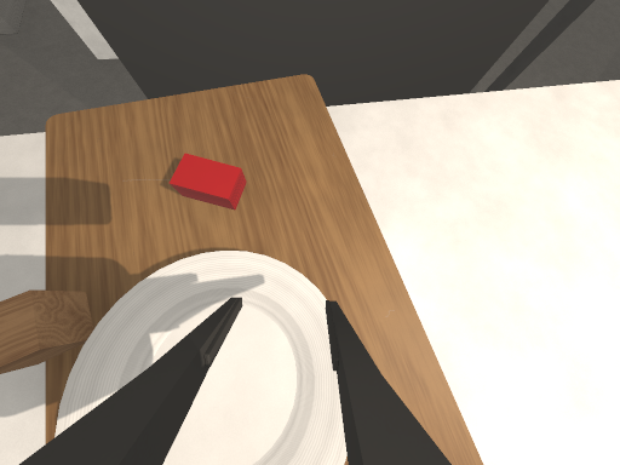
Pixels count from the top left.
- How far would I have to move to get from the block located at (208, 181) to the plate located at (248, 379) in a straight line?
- Roughly 14.0cm
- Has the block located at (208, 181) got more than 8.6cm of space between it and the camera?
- Yep
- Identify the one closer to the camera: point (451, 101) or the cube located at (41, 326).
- The cube located at (41, 326)
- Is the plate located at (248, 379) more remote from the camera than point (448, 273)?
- Nope
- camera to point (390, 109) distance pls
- Roughly 22.5cm
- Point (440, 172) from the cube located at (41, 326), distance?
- Roughly 30.6cm
